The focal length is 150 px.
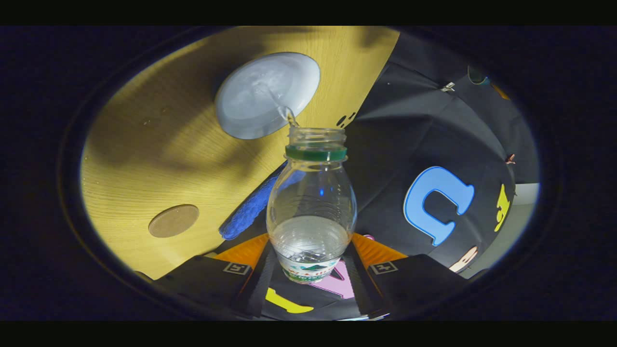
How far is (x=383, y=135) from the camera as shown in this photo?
472 mm

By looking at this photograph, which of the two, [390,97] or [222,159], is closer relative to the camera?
[222,159]

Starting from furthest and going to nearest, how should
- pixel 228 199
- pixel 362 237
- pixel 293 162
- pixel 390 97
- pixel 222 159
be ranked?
pixel 390 97, pixel 228 199, pixel 222 159, pixel 362 237, pixel 293 162

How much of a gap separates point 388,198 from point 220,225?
1.659 feet

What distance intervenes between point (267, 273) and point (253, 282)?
0.03 metres

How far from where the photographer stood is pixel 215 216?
0.835 ft

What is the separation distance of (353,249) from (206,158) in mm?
190

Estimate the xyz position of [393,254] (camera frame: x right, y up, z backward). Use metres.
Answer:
(0.066, -0.062, -0.085)

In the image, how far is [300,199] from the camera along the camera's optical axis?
0.09 meters

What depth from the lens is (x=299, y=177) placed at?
8.8 centimetres

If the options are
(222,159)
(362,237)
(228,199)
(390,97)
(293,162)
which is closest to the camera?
(293,162)

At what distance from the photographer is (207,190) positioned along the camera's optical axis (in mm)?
182

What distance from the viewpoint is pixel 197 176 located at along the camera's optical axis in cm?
14.3

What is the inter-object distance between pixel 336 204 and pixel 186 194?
19.1 centimetres

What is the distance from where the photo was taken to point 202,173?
149 mm

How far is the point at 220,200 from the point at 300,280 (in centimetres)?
21.0

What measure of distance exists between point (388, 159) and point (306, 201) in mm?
517

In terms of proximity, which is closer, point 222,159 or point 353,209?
point 353,209

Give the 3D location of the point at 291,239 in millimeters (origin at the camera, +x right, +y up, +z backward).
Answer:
(-12, -42, -93)

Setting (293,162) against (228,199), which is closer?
(293,162)

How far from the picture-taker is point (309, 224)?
89 mm

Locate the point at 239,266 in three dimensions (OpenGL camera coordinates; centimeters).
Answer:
(-4.5, -6.0, -7.1)

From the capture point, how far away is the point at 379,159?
1.658 ft
